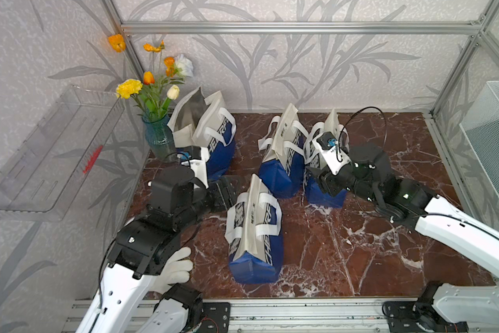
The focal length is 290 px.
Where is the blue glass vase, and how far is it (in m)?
(159, 135), 0.989 m
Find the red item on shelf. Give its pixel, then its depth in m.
(91, 160), 0.684 m
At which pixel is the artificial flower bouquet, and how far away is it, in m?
(153, 95), 0.932 m
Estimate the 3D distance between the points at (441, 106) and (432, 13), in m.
0.43
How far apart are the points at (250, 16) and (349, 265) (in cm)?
83.5
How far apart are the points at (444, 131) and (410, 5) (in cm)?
55.8
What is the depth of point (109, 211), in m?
0.94
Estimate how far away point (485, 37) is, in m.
0.94
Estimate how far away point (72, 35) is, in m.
0.78
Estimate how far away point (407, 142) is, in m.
1.14
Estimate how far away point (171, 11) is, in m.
0.94
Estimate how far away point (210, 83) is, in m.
1.17
